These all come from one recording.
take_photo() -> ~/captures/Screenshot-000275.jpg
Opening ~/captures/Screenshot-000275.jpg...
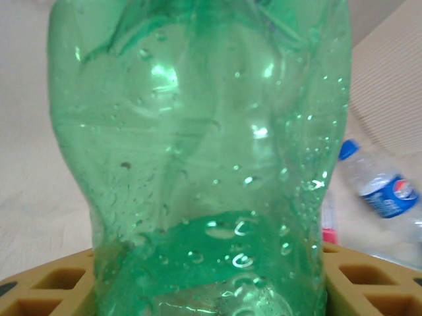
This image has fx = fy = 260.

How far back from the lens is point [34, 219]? 246 millimetres
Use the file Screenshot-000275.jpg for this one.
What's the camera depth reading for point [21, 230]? 240 millimetres
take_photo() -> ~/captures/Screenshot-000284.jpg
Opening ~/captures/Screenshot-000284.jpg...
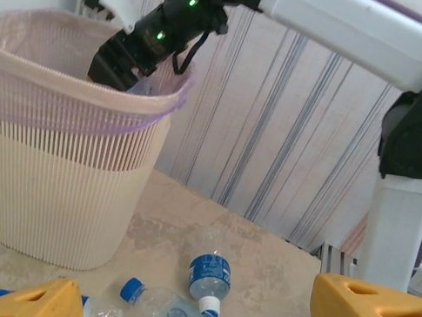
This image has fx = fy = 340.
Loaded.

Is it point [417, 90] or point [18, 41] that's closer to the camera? point [417, 90]
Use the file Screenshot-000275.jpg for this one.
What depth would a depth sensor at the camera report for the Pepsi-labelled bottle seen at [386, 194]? 334 millimetres
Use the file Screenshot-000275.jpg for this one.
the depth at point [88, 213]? 261 millimetres
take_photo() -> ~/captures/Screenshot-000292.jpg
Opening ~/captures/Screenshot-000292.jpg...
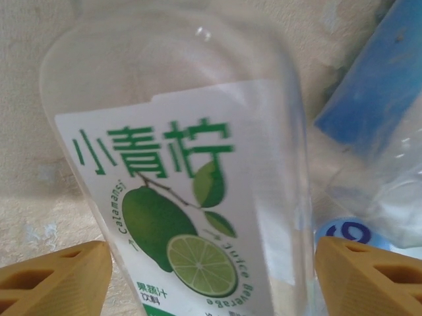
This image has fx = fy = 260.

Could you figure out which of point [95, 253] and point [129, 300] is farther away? point [129, 300]
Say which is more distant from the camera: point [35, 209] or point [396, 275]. point [35, 209]
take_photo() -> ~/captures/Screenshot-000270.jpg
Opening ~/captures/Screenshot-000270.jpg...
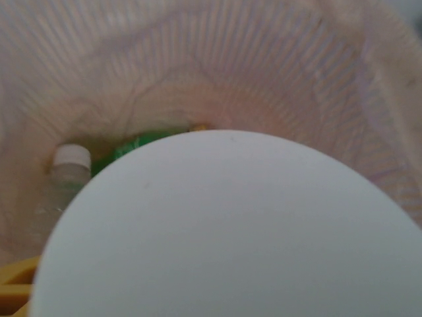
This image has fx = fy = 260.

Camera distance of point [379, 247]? 61 millimetres
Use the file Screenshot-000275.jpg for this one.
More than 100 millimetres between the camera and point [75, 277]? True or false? false
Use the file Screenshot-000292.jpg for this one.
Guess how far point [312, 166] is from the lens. 127 millimetres
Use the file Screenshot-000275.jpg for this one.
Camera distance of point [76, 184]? 264 millimetres
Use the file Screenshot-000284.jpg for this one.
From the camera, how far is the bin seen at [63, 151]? 376 millimetres
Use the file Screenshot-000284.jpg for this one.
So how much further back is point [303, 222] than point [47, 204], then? 375 millimetres
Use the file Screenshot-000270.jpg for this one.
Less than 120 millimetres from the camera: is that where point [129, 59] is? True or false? false
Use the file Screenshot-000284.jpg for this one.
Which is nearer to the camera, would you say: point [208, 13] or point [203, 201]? point [208, 13]
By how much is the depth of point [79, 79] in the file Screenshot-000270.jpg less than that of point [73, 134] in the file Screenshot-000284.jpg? 196 millimetres
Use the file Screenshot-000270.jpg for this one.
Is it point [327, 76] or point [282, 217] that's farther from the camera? point [327, 76]
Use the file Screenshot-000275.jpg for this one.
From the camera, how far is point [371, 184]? 345 millimetres
